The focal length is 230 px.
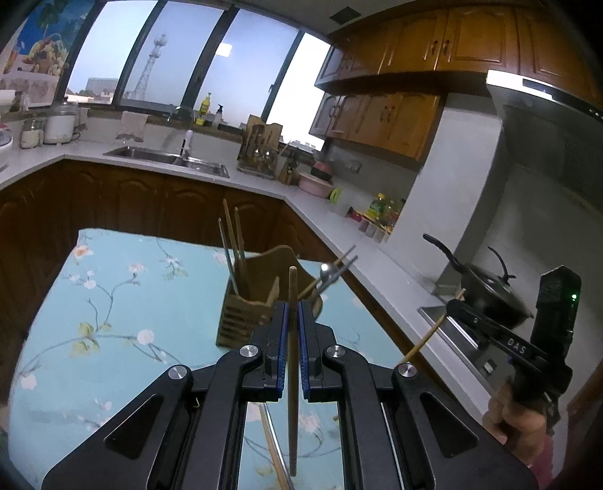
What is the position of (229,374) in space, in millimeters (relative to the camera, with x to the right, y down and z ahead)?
(-18, 38, 61)

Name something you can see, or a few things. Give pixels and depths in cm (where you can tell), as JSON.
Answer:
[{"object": "floral blue tablecloth", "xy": [113, 320], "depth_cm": 29.8}, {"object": "brown wooden chopstick", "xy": [292, 377]}, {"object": "wooden utensil holder", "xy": [260, 302]}]

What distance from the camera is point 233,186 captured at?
1253 millimetres

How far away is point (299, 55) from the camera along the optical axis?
60.53 inches

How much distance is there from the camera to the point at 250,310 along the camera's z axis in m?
0.33

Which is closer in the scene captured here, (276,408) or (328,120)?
(276,408)

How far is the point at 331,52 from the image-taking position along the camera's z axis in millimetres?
1439

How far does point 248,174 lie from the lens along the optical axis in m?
1.63

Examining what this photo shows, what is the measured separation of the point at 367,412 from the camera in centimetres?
4.6

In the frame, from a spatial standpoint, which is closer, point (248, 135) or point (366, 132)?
point (366, 132)

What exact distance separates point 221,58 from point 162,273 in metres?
1.87

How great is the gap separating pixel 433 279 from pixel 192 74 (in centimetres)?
210.7

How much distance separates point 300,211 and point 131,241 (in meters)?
0.83

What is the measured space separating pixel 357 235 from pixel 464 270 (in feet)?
2.02

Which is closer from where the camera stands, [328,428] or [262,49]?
[328,428]

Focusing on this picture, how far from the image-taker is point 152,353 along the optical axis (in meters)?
0.29

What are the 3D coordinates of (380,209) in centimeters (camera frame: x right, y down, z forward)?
(54.2, -23.4, 132.5)

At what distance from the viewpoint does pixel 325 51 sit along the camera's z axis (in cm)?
155.6
